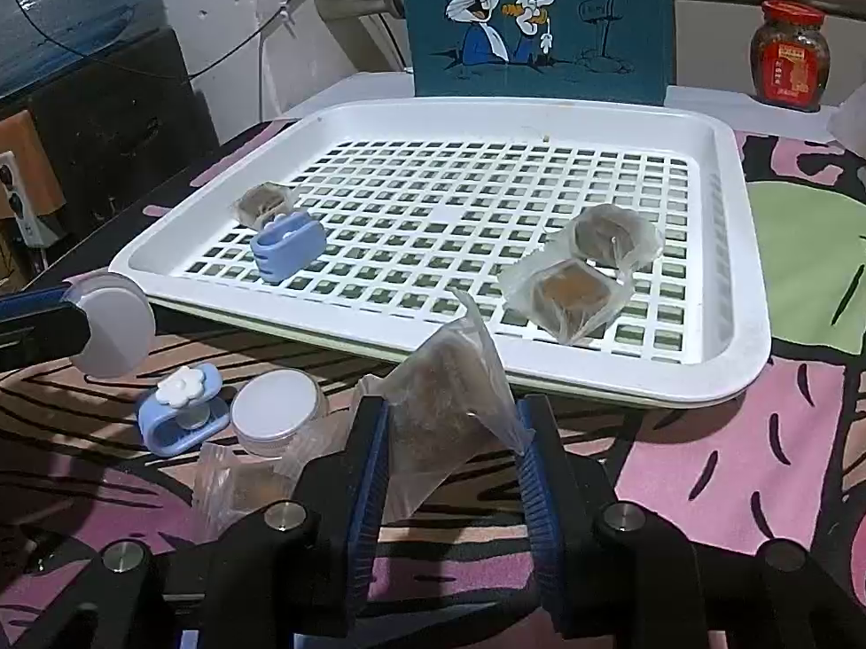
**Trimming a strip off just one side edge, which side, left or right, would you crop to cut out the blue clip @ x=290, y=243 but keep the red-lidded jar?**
left

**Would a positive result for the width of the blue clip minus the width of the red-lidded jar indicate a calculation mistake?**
yes

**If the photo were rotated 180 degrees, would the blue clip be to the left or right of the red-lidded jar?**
right

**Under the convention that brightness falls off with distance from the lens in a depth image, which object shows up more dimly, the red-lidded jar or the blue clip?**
the red-lidded jar

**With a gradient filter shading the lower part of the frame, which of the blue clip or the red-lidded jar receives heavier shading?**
the blue clip

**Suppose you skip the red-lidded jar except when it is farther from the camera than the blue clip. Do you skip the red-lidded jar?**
no

